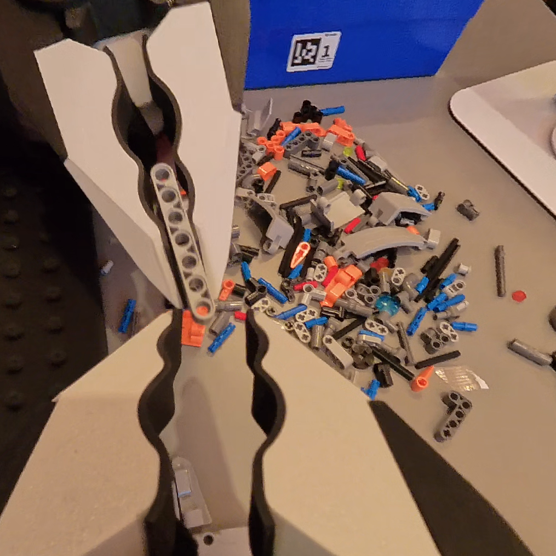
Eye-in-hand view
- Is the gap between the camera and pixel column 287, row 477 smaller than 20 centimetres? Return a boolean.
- True
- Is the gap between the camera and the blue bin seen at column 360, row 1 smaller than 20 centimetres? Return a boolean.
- False
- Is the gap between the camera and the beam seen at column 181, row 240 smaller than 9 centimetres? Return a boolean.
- False
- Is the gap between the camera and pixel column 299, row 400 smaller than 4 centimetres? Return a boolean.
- False
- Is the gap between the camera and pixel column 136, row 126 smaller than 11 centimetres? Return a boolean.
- False
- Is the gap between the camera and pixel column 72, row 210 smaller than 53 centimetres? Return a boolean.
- True
